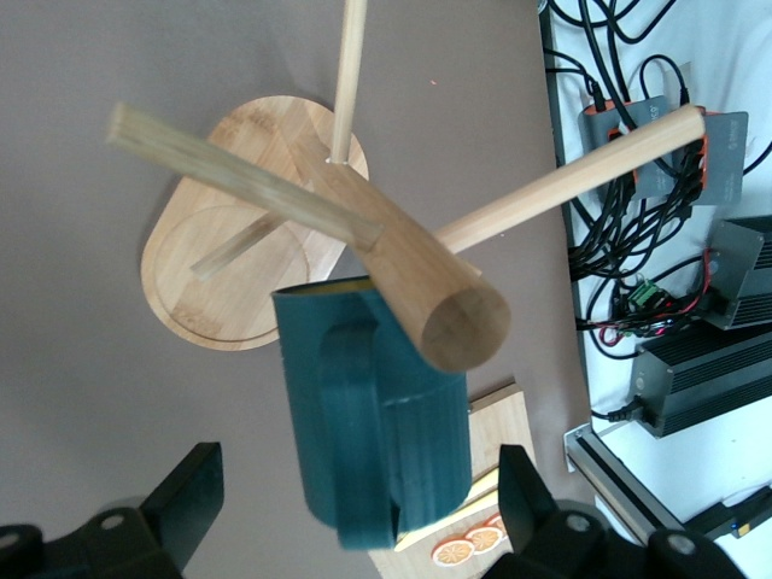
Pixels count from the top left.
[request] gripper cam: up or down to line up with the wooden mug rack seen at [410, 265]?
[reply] up
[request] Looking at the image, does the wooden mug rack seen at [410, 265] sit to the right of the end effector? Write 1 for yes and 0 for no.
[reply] 1
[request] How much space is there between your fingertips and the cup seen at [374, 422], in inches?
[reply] 1.1
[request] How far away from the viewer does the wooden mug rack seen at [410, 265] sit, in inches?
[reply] 4.9
